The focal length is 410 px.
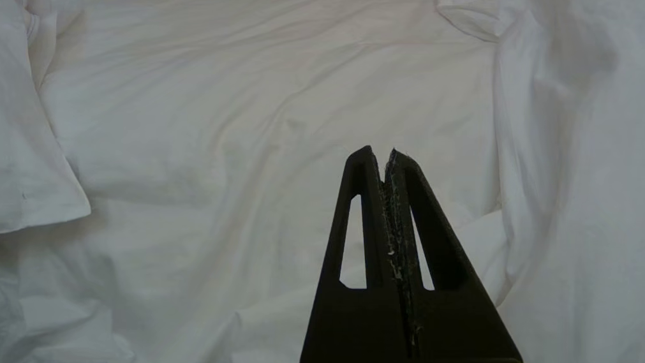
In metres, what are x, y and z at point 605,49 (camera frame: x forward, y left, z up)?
(0.333, -0.244, 0.114)

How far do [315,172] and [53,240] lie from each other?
25.8 centimetres

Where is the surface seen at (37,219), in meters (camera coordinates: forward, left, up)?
(0.357, 0.236, -0.032)

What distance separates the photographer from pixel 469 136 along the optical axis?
0.377m

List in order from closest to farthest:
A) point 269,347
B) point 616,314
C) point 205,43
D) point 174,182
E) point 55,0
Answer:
point 616,314
point 269,347
point 174,182
point 205,43
point 55,0

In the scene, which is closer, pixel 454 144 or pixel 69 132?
pixel 454 144

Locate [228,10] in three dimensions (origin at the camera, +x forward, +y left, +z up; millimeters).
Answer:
(693, 154, 284)

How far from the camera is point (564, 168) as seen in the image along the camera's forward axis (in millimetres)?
309

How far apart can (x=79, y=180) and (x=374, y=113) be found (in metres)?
0.290

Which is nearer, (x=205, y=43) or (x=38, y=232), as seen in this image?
(x=38, y=232)

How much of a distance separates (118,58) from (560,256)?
0.503m

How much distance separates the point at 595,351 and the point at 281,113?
32.9cm

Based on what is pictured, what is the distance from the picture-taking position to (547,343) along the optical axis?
0.946 feet

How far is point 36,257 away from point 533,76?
52.0 cm

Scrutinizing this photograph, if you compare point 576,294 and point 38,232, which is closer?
point 576,294

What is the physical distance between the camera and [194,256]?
0.381m

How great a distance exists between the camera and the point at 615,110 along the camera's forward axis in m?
0.304

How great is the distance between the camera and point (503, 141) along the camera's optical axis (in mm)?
362

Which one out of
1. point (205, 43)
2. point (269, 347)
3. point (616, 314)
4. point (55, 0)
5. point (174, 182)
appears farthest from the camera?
point (55, 0)

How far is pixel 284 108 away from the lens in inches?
16.34

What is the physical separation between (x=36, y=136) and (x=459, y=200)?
1.300ft

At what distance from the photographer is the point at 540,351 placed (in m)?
0.291

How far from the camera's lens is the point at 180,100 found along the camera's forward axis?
0.427m
